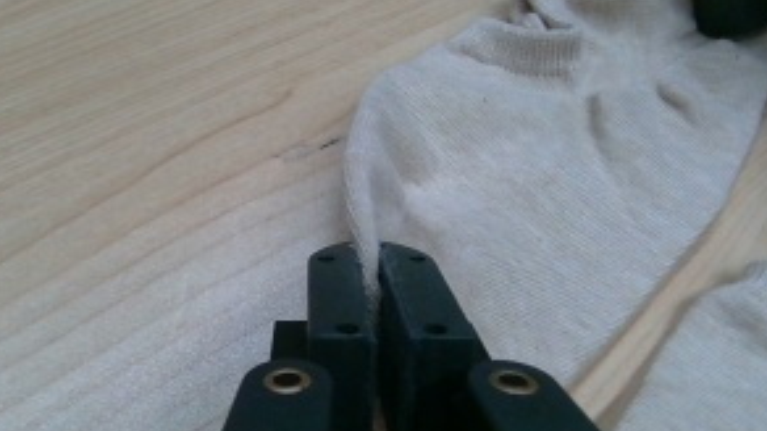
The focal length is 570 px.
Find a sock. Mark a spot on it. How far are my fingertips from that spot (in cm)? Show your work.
Where the fingertips would meet: pixel (358, 298), depth ≈ 11.4 cm
Sock: pixel (552, 140), depth ≈ 14.6 cm
Forward = object depth − fingertip depth = 14.6 − 11.4 = 3.2 cm
Right of the fingertips ≈ 5.3 cm
Down from the fingertips ≈ -3.8 cm
Total distance = √(forward² + right² + down²) = √(3.2² + 5.3² + (-3.8)²) = 7.3 cm
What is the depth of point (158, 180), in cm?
13.8
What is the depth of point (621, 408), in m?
0.114
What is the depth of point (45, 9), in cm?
17.0
